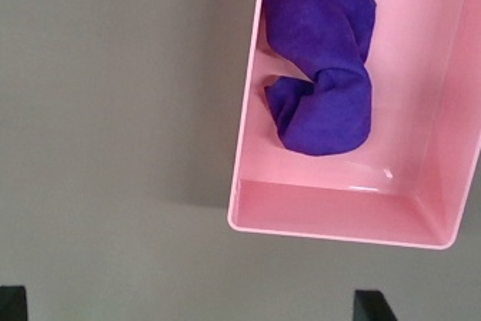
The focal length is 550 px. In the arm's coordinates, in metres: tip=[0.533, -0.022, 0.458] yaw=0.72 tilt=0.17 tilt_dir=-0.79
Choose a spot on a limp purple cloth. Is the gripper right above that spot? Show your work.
Limp purple cloth: at (320, 56)
Where the gripper would land: (214, 36)
Offset right in the image ≈ 0.104 m
Offset up in the image ≈ -0.009 m
Image right, in the arm's axes = (cos(yaw), sin(yaw)) = (cos(0.72), sin(0.72)) = (0.752, 0.659)
Image up, in the arm's axes = (-sin(yaw), cos(yaw)) = (-0.659, 0.752)
Move = offset right × image right + offset up × image up = 0.104 × (0.752, 0.659) + (-0.009) × (-0.659, 0.752) = (0.084, 0.062) m
New position = tip + move = (0.533, -0.022) + (0.084, 0.062) = (0.617, 0.040) m
Length of the move = √(0.084² + 0.062²) = 0.104 m
Lined up (within 0.02 m)? 0.104 ≥ 0.02, so no
